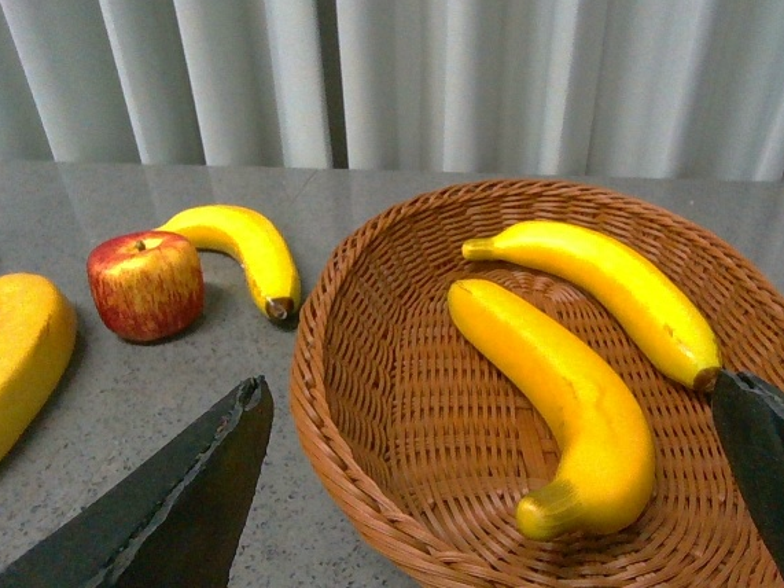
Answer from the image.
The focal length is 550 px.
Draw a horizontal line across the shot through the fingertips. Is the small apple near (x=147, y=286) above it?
Yep

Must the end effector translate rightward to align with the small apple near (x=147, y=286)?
Nope

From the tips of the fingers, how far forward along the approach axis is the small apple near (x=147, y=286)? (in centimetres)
Approximately 20.8cm

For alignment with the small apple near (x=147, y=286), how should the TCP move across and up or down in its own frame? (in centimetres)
Left: 18.4cm and down: 11.0cm

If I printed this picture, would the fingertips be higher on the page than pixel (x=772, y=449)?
Yep

